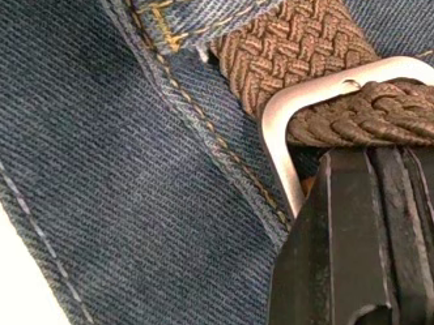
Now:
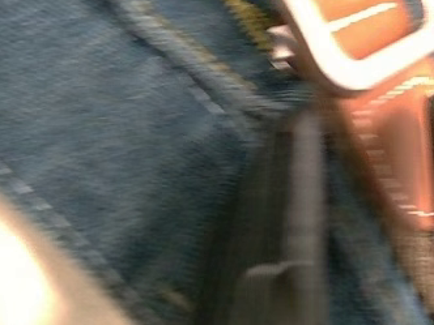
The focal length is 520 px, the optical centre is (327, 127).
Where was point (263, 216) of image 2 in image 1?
on the gripper
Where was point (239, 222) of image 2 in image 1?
on the gripper
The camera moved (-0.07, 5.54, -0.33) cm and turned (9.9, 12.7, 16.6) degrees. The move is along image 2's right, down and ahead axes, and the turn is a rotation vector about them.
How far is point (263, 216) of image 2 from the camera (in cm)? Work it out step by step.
Match in image 1: it moves with the camera, so can't triangulate
Depth: about 6.9 cm
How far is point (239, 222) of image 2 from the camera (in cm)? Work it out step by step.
Match in image 1: it moves with the camera, so can't triangulate
Depth: about 6.9 cm
